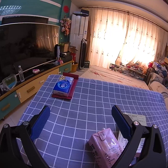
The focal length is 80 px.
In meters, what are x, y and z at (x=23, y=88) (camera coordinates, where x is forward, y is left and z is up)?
(0.863, 0.822, -0.055)

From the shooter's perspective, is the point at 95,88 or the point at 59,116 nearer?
the point at 59,116

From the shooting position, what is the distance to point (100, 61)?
2578mm

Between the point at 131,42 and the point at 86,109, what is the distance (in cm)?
267.3

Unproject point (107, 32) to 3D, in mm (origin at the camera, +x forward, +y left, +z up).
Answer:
(2074, -778, 1650)

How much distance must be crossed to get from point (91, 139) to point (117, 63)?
2667mm

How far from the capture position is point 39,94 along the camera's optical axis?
0.794ft

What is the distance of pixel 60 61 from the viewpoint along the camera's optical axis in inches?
61.45

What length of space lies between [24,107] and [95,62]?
242.6 cm

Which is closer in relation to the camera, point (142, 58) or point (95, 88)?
point (95, 88)

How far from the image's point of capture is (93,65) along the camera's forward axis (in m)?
2.470

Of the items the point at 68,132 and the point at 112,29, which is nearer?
the point at 68,132

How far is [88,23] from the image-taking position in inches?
78.91

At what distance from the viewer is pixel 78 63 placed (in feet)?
7.253

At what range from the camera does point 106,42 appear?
7.385 feet

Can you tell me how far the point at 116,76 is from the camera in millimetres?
1878

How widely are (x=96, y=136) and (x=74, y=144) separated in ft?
0.192
